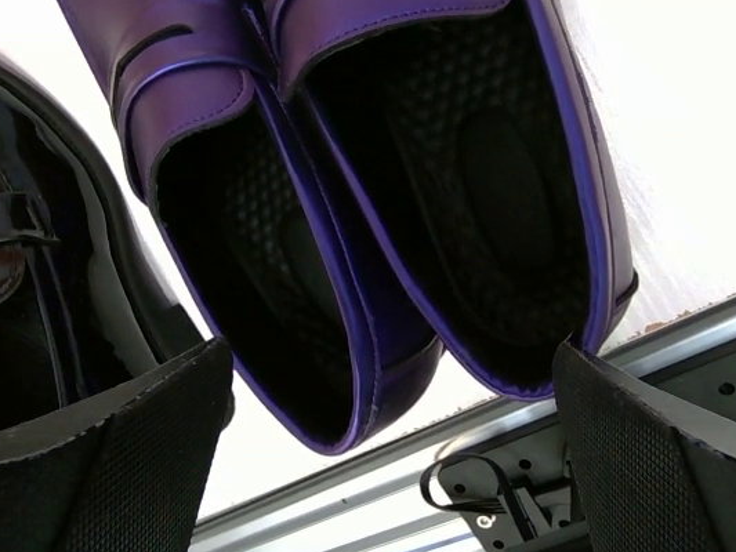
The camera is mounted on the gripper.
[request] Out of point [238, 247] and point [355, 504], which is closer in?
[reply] point [238, 247]
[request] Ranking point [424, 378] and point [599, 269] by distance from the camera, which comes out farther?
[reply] point [424, 378]
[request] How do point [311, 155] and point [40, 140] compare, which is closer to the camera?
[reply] point [311, 155]
